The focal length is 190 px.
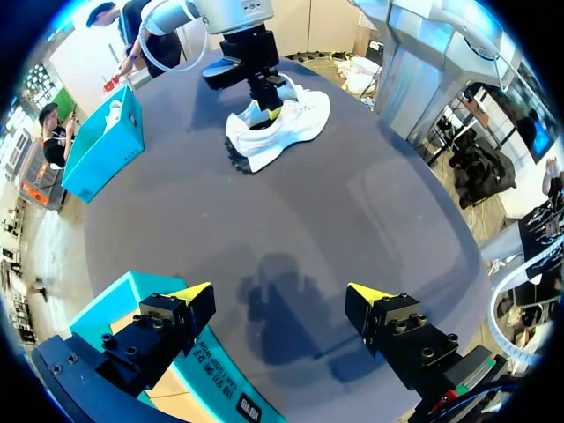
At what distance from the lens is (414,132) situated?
2.123 ft

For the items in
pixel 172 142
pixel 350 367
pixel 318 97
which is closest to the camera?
pixel 350 367

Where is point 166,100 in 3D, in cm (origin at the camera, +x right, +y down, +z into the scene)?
(-44.5, -44.9, 52.0)

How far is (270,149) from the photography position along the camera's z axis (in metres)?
0.352

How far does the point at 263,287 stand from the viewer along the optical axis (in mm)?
299

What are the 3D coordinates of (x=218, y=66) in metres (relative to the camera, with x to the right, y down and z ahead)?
(-0.095, -0.226, 0.204)

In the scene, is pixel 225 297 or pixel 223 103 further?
pixel 223 103

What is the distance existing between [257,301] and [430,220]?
0.411 meters

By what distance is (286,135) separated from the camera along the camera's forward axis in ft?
1.128

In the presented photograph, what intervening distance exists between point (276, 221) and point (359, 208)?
0.164 metres

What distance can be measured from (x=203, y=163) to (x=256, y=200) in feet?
0.542

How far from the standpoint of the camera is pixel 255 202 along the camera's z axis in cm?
35.4

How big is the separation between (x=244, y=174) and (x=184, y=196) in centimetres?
14.0

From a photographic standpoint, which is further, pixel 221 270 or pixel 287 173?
pixel 287 173

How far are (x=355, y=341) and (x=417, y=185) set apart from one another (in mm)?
373

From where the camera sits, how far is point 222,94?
493 millimetres

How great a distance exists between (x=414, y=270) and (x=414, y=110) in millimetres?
679

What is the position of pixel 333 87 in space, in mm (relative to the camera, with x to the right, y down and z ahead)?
(175, -422, 492)

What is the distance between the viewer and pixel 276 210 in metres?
0.347

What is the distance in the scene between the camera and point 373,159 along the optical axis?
0.385 metres

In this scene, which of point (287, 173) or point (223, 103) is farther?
point (223, 103)

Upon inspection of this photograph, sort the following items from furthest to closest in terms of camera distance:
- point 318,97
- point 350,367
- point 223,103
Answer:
point 223,103
point 318,97
point 350,367

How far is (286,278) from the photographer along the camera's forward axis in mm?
304
